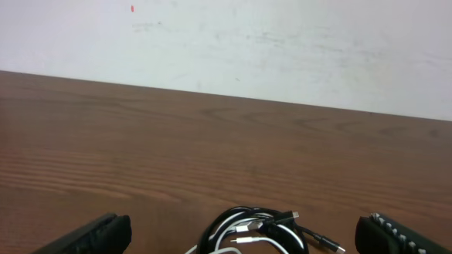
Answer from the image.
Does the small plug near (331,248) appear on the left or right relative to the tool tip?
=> Right!
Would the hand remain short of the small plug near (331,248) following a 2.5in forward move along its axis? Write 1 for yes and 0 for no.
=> 1
